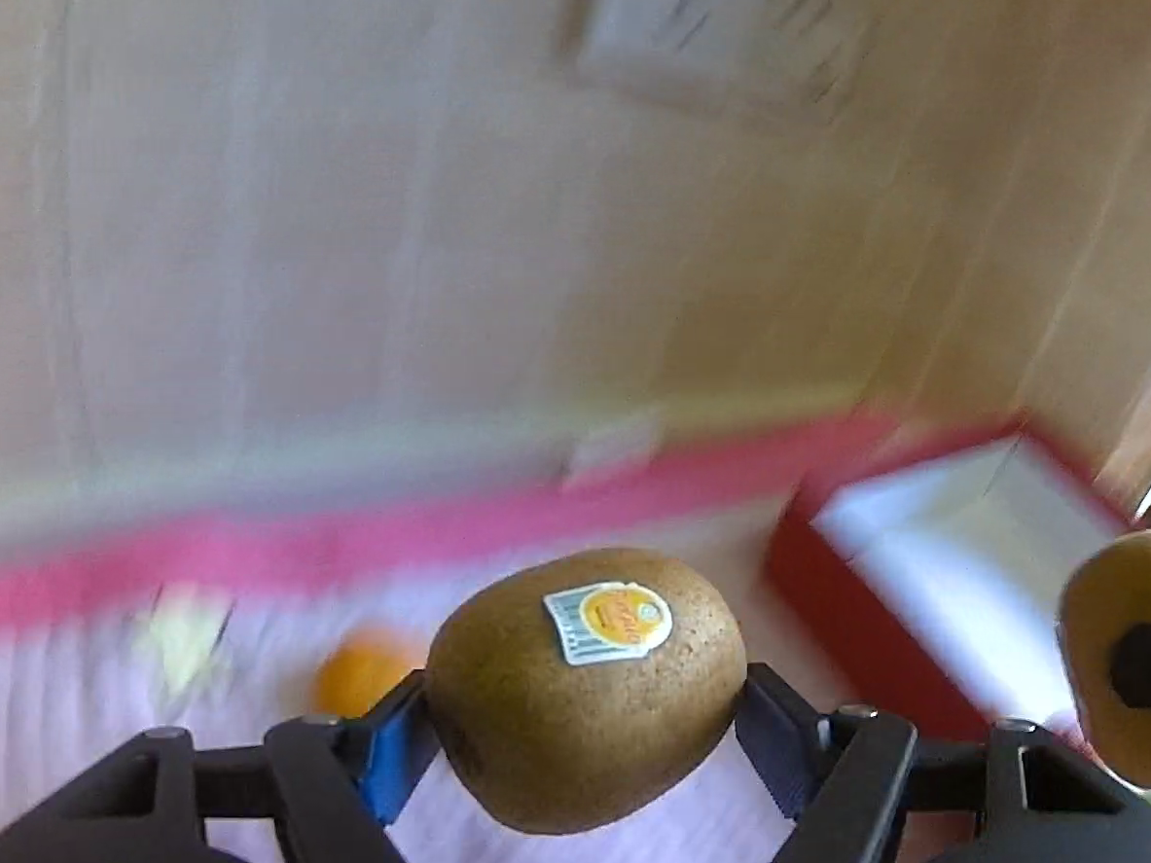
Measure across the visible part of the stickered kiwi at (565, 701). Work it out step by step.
Physical span ≈ 5.2 cm
Endpoints: (554, 835), (579, 554)
Span in the image = √((579 - 554)² + (835 - 554)²) = 282 px
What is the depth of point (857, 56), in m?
0.320
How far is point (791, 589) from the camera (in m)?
0.322
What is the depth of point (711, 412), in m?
0.442
